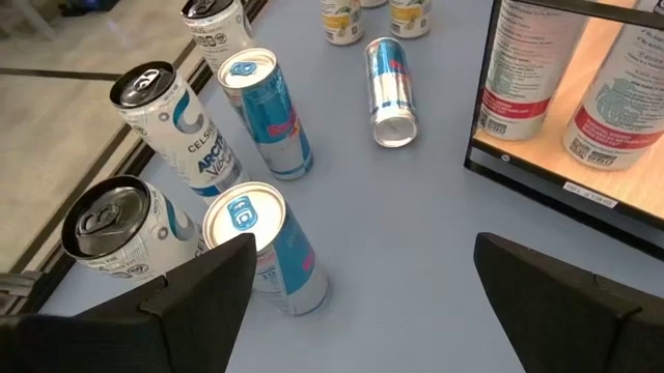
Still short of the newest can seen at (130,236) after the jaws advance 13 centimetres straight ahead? nope
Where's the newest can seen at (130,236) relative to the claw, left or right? left
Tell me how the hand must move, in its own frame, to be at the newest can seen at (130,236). 11.8 centimetres left, 2.7 centimetres down, 5.8 centimetres forward
